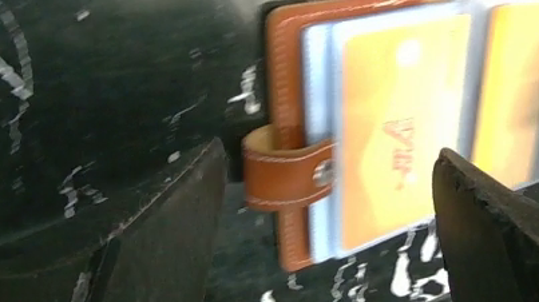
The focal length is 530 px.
you're the gripper. is the card holder at column 286, row 166 less than 1 cm from your fingertips?
1) No
2) Yes
1
Under 11 cm from my fingertips to the yellow credit card at column 403, row 72?
1) No
2) Yes
2
